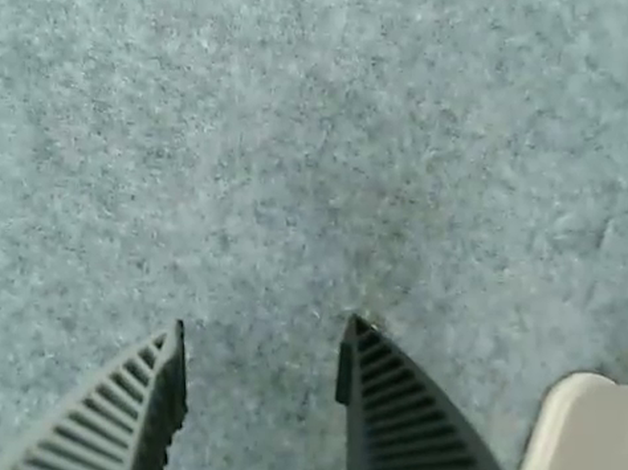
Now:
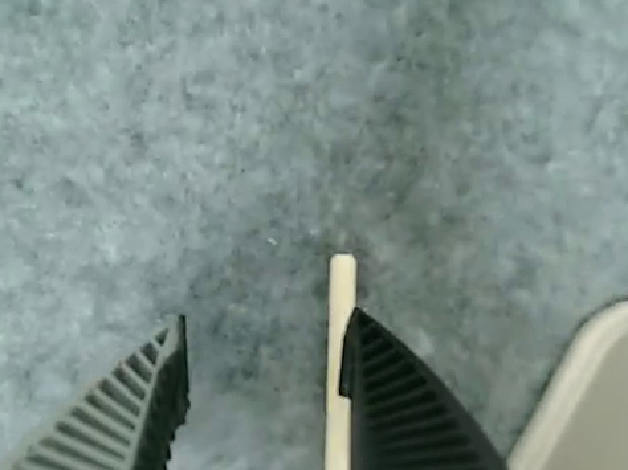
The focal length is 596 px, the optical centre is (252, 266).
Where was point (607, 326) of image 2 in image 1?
[567, 390]
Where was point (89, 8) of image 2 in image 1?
[188, 155]
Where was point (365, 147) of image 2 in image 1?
[377, 253]
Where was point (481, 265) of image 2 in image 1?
[468, 342]
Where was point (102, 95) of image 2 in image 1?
[194, 211]
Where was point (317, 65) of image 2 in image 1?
[341, 198]
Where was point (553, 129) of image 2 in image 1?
[506, 246]
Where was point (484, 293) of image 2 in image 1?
[472, 363]
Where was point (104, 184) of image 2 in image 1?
[193, 271]
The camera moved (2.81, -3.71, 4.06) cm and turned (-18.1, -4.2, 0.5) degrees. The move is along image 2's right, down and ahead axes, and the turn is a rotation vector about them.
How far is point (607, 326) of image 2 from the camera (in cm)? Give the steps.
Match in image 1: (567, 390)
Lens distortion: small
With the camera's turn undone = (567, 390) rotated by (18.1, 4.2, -0.5) degrees = (620, 198)
Shift in y = 198 − 326 = -128 px
Pixels from centre = 198 − 266 = -68 px
Depth = (focal length × move down − pixels from centre × move ahead) / shift = (596 × (-3.71) − (-68) × 4.06) / (-128) = (-2211.16 − (-276.08)) / (-128) = -1935.08 / (-128) = 15.1 cm
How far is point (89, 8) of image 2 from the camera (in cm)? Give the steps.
Match in image 1: (188, 155)
Lens distortion: small
With the camera's turn undone = (188, 155) rotated by (18.1, 4.2, -0.5) degrees = (225, -58)
Shift in x = 225 − 89 = 136 px
Pixels from centre = 225 − 252 = -27 px
Depth = (focal length × move right − pixels from centre × move ahead) / shift = (596 × 2.81 − (-27) × 4.06) / 136 = (1674.76 − (-109.62)) / 136 = 1784.38 / 136 = 13.1 cm
